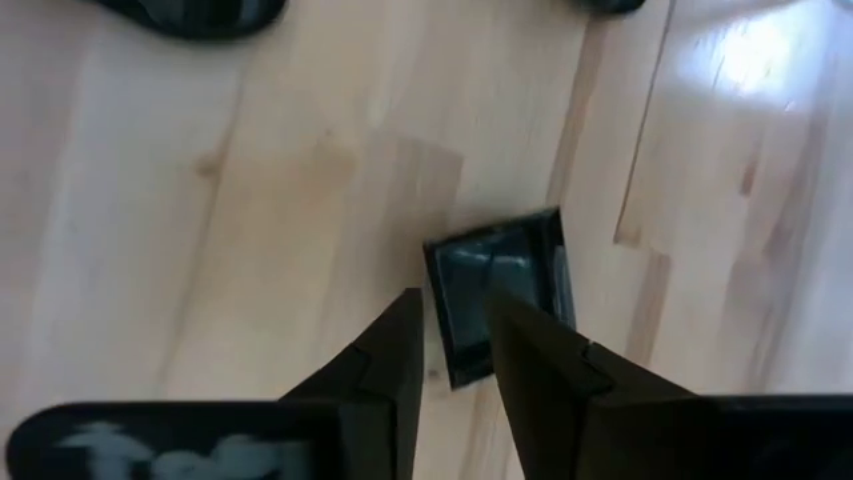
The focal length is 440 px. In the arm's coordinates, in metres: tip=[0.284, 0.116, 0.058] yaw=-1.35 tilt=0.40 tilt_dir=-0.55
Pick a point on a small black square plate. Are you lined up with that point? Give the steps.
Small black square plate: pixel (504, 258)
Going straight down, the gripper lands at: (401, 270)
Offset right in the image ≈ 0.042 m
Offset up in the image ≈ 0.005 m
Image right, in the arm's axes = (cos(yaw), sin(yaw)) = (cos(-1.35), sin(-1.35)) = (0.219, -0.976)
Image up, in the arm's axes = (-sin(yaw), cos(yaw)) = (0.976, 0.219)
Move = offset right · image right + offset up · image up = 0.042 · (0.219, -0.976) + 0.005 · (0.976, 0.219) = (0.014, -0.040) m
Goal = tip + move = (0.284, 0.116) + (0.014, -0.040) = (0.298, 0.076) m
Length of the move = √(0.014² + (-0.040)²) = 0.042 m
Lined up (within 0.02 m)? 0.042 ≥ 0.02, so no
